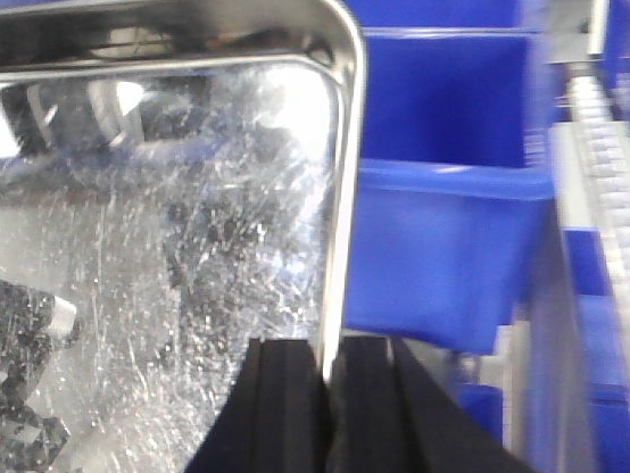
the roller track at (626, 231) vs pixel (181, 429) nearer camera - Pixel (181, 429)
pixel (287, 143) camera depth - 16.3 cm
pixel (88, 354) depth from viewpoint - 16.6 cm
lens-to-pixel (382, 111) distance - 72.5 cm
